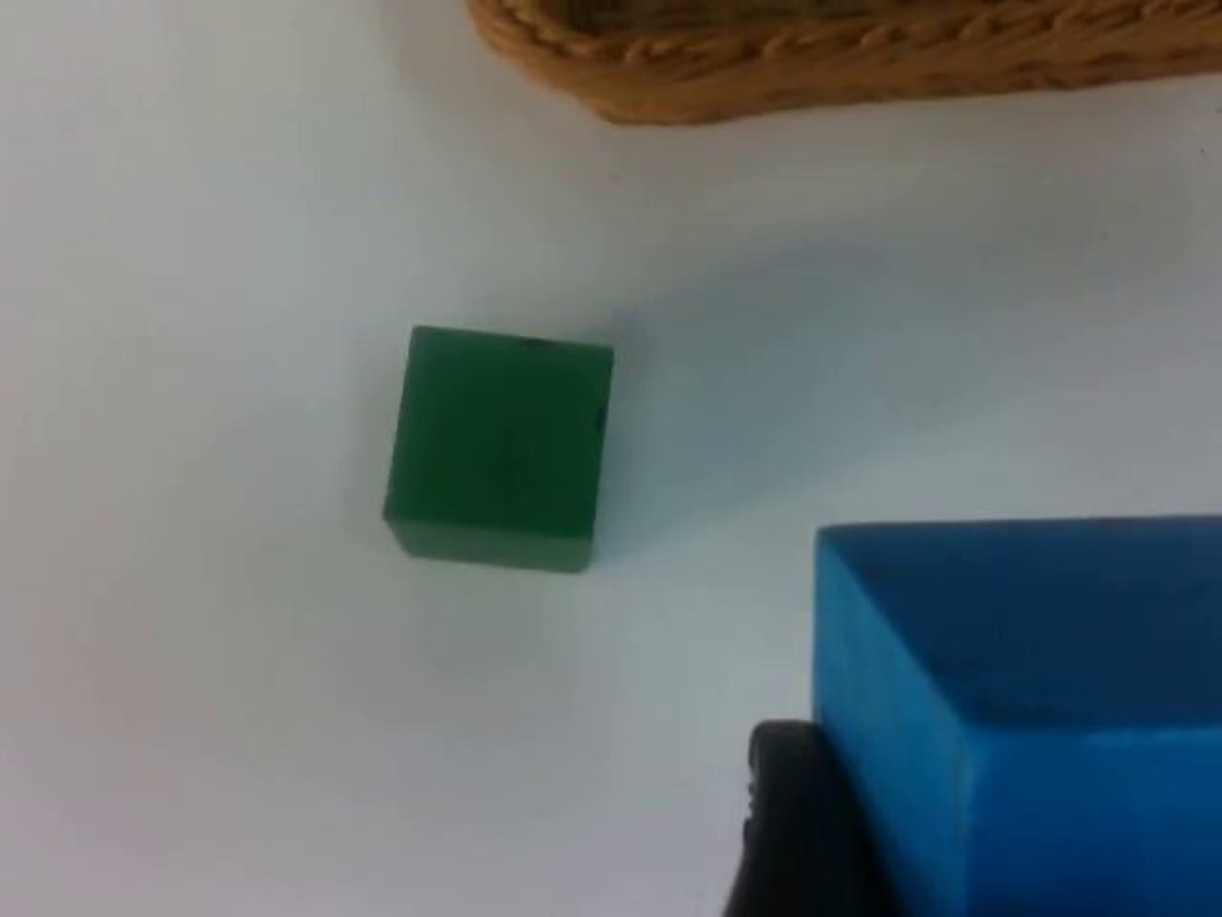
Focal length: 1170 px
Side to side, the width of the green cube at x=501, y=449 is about 1.9 inches.
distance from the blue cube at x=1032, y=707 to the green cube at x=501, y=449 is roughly 8.3 inches
